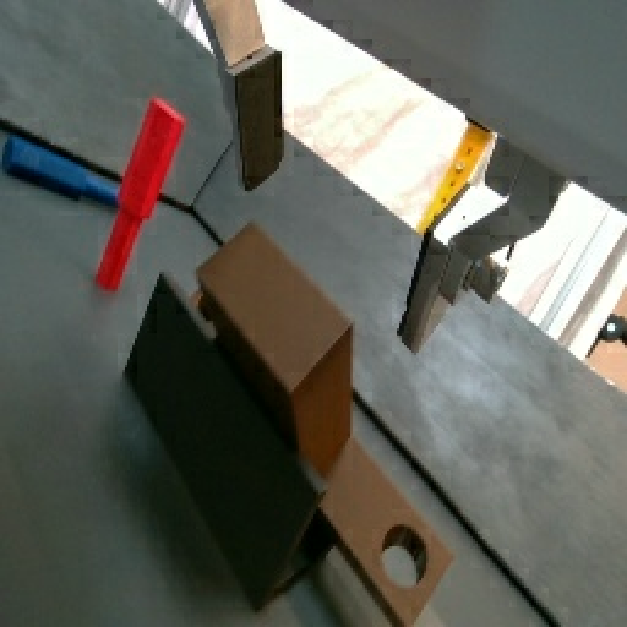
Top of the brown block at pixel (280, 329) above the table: 9.1 cm
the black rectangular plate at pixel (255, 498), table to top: 4.7 cm
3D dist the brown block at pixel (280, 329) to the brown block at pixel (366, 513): 8.1 cm
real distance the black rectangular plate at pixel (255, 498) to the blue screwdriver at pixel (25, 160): 28.5 cm
